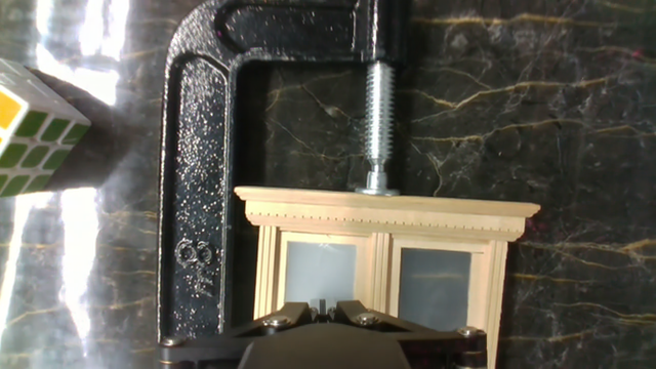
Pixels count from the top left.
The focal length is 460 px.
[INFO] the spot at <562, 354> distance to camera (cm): 27.2
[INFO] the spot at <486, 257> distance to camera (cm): 25.9
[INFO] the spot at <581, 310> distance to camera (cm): 27.0
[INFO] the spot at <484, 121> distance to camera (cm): 26.8
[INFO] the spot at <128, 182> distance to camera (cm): 27.5
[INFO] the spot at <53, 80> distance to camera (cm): 27.4
